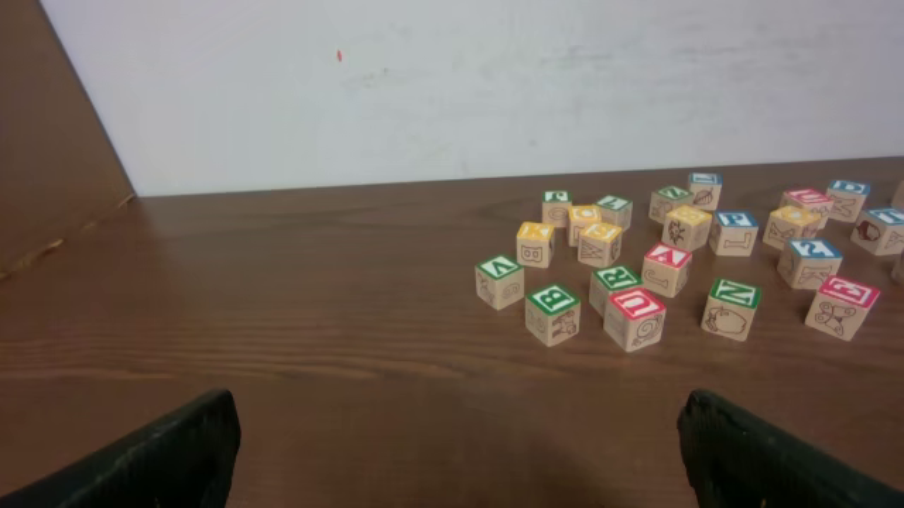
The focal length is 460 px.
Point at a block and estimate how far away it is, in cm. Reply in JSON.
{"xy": [845, 298], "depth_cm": 30.8}
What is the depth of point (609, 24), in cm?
51.2
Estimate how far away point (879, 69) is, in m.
0.517
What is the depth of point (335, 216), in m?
0.557
